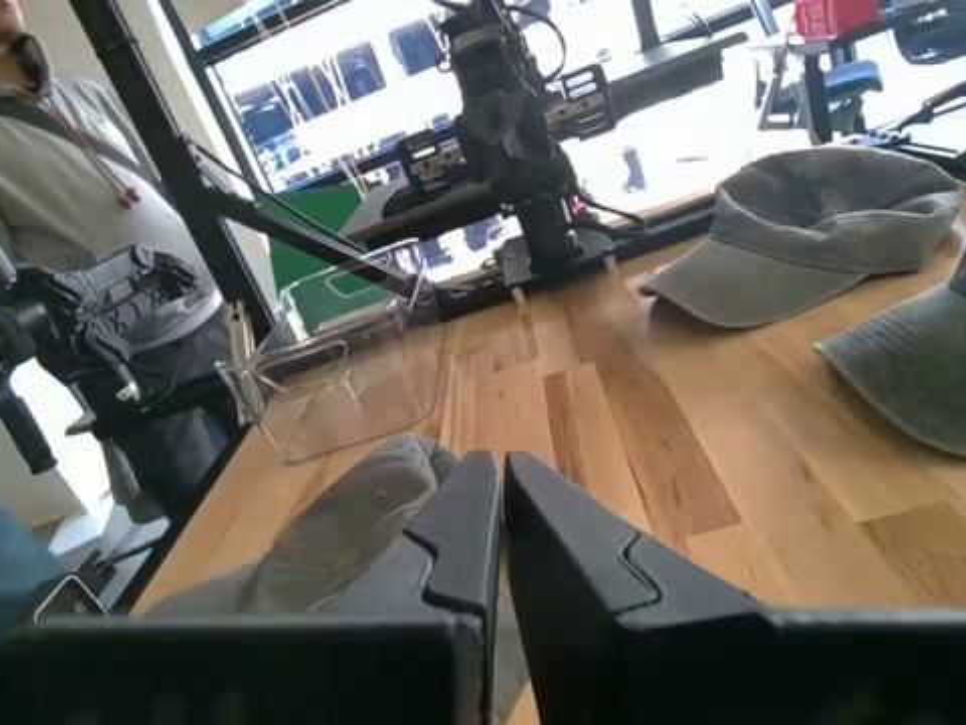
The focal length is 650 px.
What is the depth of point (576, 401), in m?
0.500
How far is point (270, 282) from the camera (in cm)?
83.4
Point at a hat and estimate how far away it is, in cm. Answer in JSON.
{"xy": [777, 242], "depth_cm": 51.0}
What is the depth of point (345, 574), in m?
0.334
